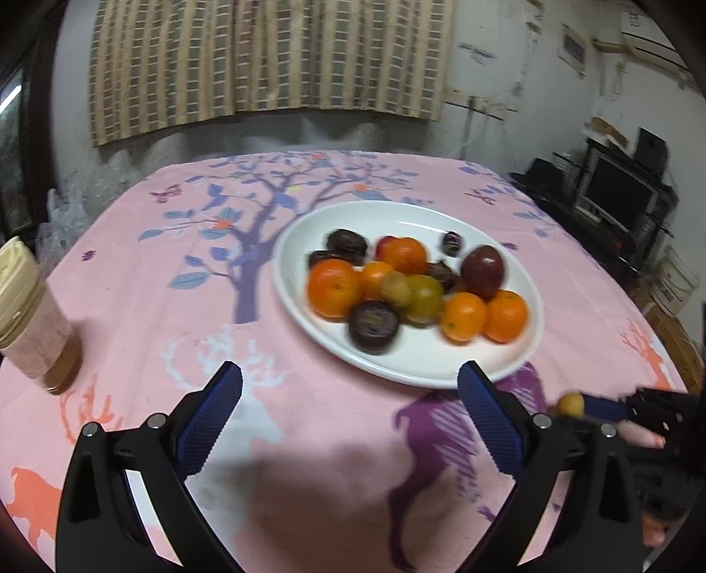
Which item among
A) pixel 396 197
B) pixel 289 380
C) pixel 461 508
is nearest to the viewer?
pixel 461 508

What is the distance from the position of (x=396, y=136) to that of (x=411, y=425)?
1110 mm

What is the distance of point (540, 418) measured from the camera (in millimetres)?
64

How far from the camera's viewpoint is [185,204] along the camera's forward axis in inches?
14.28

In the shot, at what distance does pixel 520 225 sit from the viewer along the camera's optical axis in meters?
0.40

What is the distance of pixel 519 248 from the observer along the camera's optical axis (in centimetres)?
34.2

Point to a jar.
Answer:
(31, 318)

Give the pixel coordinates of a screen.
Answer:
[618, 189]

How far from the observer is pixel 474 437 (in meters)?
0.15

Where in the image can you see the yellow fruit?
(570, 403)

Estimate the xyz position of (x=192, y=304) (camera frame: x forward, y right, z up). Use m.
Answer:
(0.217, -0.142, -0.013)

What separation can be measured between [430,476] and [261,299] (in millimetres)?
191

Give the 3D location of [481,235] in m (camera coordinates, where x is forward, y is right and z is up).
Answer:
(0.303, 0.163, 0.068)

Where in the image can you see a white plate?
(289,282)

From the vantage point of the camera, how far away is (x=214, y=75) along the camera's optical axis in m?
0.58

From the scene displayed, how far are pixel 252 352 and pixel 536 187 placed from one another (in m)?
1.29

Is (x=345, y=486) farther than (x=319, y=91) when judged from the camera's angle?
No

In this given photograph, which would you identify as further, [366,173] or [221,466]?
[366,173]

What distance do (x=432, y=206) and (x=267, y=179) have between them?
0.938 feet

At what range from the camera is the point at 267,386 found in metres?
0.17

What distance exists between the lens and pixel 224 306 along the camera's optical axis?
0.723ft
